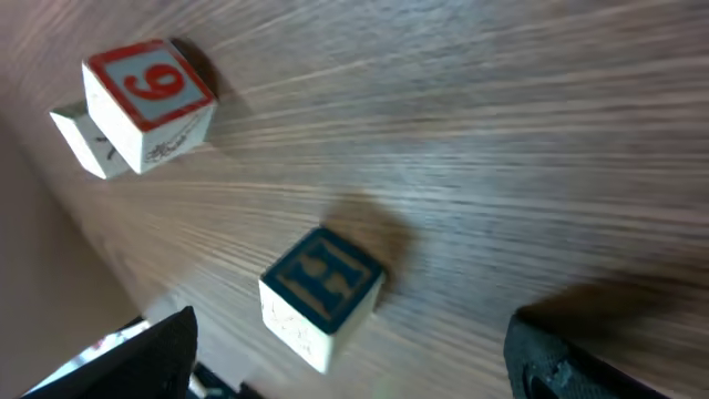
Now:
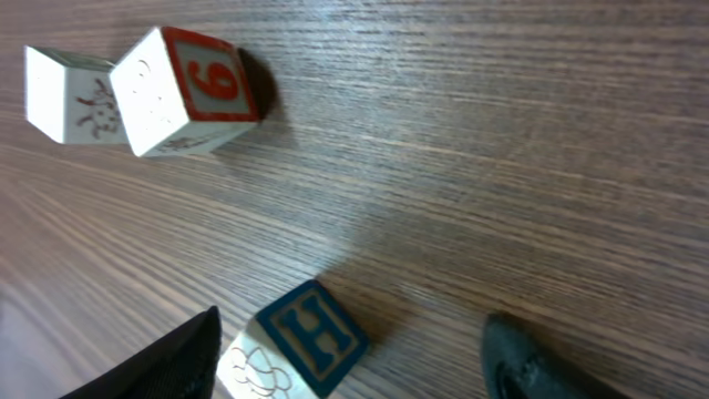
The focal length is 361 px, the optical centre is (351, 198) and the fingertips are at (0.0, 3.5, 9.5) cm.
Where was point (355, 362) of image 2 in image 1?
[366, 294]
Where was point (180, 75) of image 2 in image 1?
[118, 95]
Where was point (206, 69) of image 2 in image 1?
[143, 76]
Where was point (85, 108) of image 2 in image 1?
[106, 143]
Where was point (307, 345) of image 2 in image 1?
[314, 290]
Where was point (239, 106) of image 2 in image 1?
[191, 94]
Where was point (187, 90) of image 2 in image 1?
[131, 105]
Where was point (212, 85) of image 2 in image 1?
[154, 89]
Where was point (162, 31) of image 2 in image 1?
[88, 63]
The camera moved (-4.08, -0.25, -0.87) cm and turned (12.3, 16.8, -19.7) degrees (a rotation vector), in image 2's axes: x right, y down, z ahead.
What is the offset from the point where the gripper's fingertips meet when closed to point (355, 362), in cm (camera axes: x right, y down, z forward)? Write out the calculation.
Match in image 1: (366, 294)
Lens distortion: small
With the camera's turn undone = (366, 294) rotated by (-12.3, -16.8, 19.7) degrees = (203, 369)
Shift in x = 203 - 355 = -152 px
Pixels from centre = 203 - 351 = -148 px
Depth = (focal length · move right - pixels from centre · move ahead) / shift = (361 · (-4.08) - (-148) · (-0.87)) / (-152) = (-1472.88 - 128.76) / (-152) = -1601.64 / (-152) = 10.5 cm
Right of the camera = (x - centre x) · depth / focal length = (355 - 351) · 10.5 / 361 = 0.1 cm
Down from the camera = (y - centre y) · depth / focal length = (362 - 198) · 10.5 / 361 = 4.8 cm
Offset = (right, down, depth) - fingertips = (0.1, 4.8, 10.5) - (0.0, 3.5, 9.5) = (0.1, 1.3, 1.0) cm
Between the fingers? maybe
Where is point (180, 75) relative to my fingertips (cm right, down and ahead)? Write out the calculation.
Match in image 1: (118, 95)
Lens distortion: small
With the camera's turn undone = (118, 95) rotated by (-12.3, -16.8, 19.7) degrees = (6, 54)
Shift in x = 6 - 180 = -174 px
Pixels from centre = 6 - 351 = -345 px
Depth = (focal length · move right - pixels from centre · move ahead) / shift = (361 · (-4.08) - (-345) · (-0.87)) / (-174) = (-1472.88 - 300.15) / (-174) = -1773.03 / (-174) = 10.2 cm
Right of the camera = (x - centre x) · depth / focal length = (180 - 351) · 10.2 / 361 = -4.8 cm
Down from the camera = (y - centre y) · depth / focal length = (75 - 198) · 10.2 / 361 = -3.5 cm
Offset = (right, down, depth) - fingertips = (-4.8, -3.5, 10.2) - (0.0, 3.5, 9.5) = (-4.8, -7.0, 0.7) cm
Between the fingers? no
